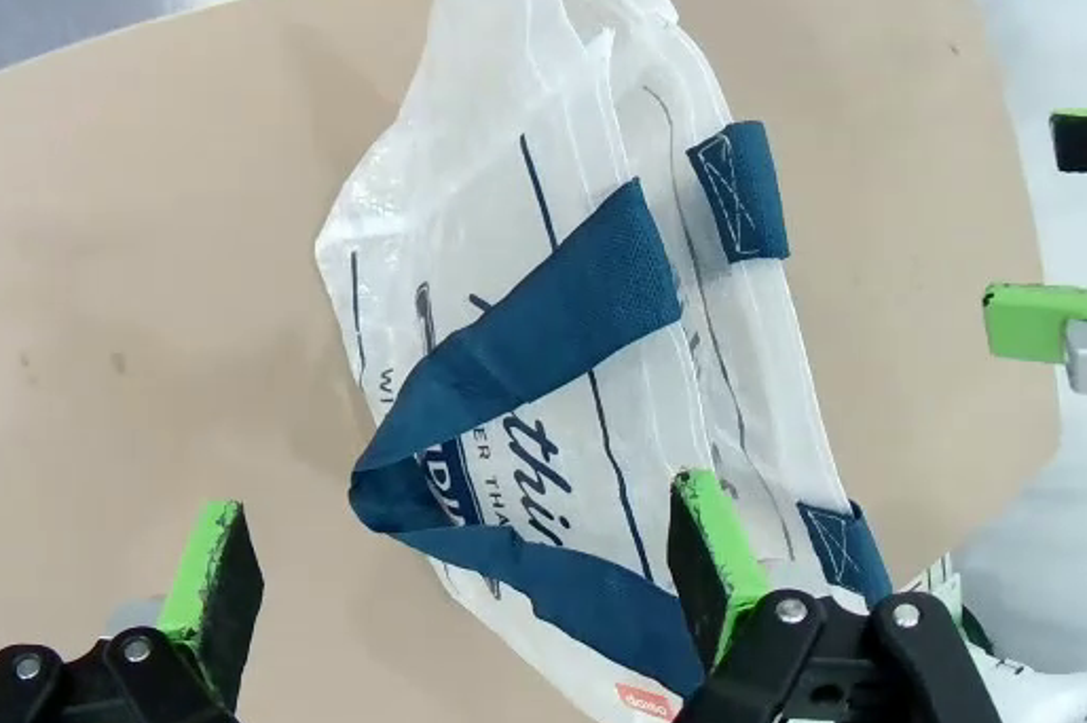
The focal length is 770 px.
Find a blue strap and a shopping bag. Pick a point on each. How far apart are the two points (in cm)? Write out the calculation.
Blue strap: pixel (734, 165), depth ≈ 19.1 cm
Shopping bag: pixel (550, 252), depth ≈ 22.4 cm
Gap in the image plane ≈ 5.0 cm
Depth gap = 22.4 - 19.1 = 3.3 cm
Total distance = √(gap in the image plane² + depth gap²) = √(5.0² + 3.3²) = 6.0 cm
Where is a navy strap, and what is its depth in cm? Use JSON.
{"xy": [842, 538], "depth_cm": 20.6}
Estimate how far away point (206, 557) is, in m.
0.115
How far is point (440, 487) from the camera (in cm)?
31.5
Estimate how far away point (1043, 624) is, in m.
1.027
